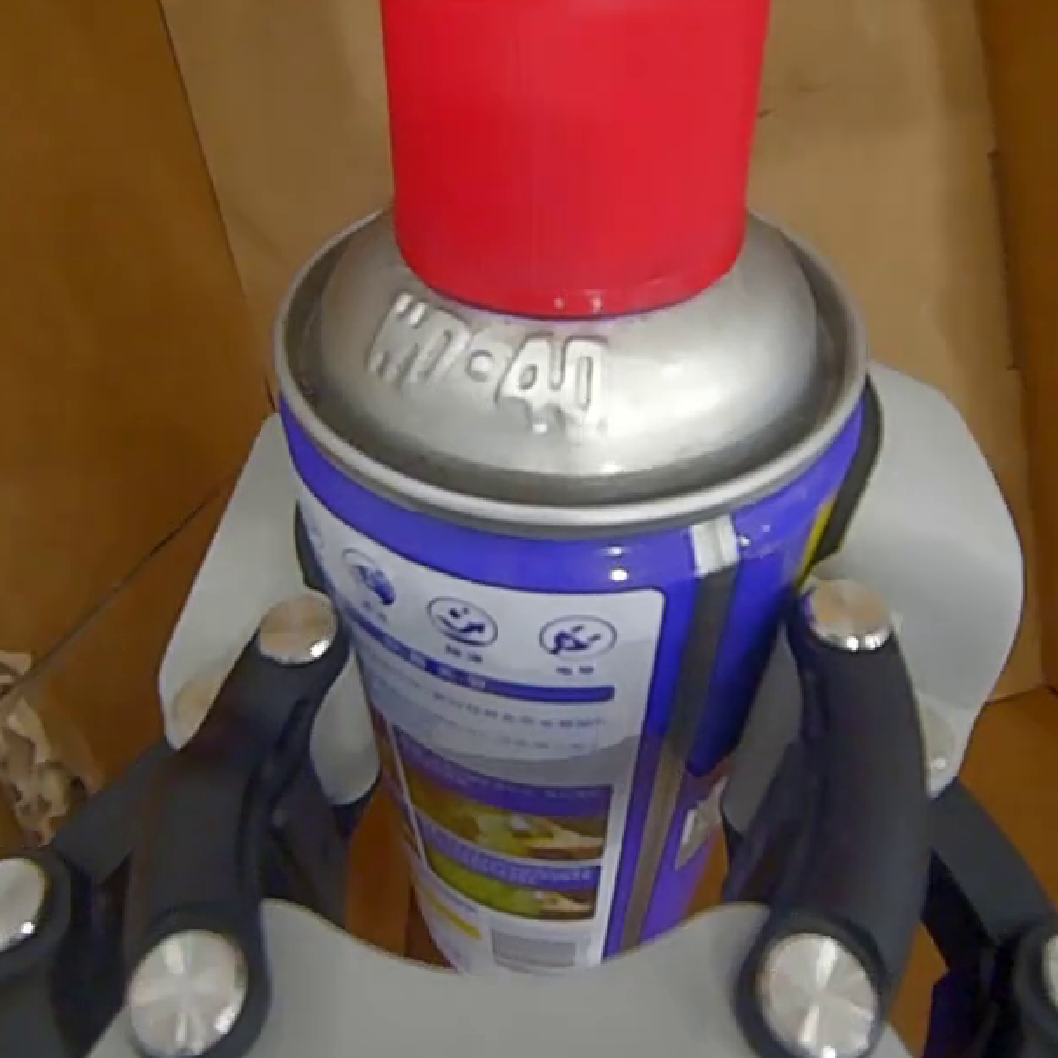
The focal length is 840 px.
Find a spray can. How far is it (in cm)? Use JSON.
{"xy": [579, 419], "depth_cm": 7.5}
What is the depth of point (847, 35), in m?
0.229
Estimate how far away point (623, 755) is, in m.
0.094
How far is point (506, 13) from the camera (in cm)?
6.3
